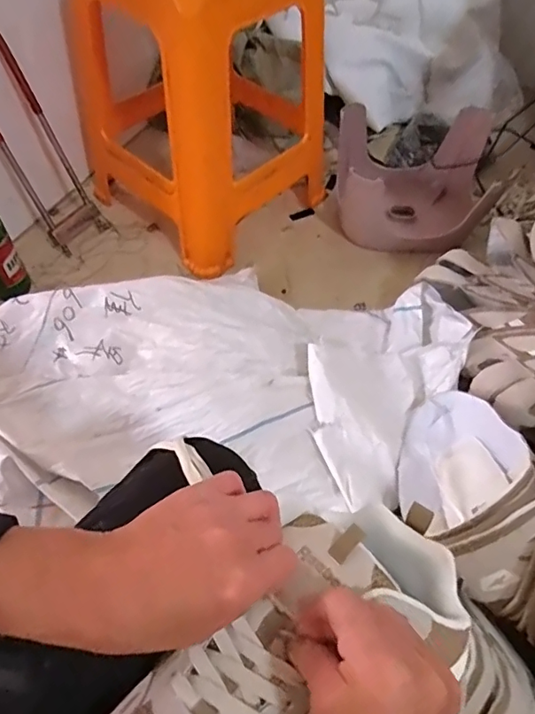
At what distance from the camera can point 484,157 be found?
1.116 meters

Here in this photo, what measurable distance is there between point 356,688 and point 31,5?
1.174m

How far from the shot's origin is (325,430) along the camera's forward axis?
739 mm

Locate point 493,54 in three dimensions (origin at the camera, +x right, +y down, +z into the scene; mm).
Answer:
(517, -691, 1167)

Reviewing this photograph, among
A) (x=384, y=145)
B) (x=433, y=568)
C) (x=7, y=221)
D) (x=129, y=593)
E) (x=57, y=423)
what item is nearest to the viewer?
(x=129, y=593)

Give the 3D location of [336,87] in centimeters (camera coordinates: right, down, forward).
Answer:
(14.9, -58.7, 111.2)

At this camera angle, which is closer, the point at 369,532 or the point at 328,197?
the point at 369,532

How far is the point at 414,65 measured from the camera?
3.832 feet

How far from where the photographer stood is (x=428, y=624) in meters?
0.293

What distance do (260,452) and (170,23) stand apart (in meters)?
0.561

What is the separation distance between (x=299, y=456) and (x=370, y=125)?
31.58 inches

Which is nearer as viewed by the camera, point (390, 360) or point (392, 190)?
point (390, 360)

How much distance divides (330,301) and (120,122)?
57.6cm

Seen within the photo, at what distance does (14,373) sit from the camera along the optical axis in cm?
70.8

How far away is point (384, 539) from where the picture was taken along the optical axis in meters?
0.348

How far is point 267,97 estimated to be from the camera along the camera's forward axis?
1.073 metres

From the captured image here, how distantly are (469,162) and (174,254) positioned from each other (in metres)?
0.618

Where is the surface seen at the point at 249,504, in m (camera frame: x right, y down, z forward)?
(-0.010, 0.081, 0.279)

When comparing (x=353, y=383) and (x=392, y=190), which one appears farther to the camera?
(x=392, y=190)

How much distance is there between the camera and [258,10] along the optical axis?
2.287 ft

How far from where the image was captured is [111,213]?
40.47 inches

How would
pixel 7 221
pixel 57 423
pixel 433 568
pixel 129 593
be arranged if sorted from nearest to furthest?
pixel 129 593 < pixel 433 568 < pixel 57 423 < pixel 7 221

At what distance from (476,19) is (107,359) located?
1.109 metres
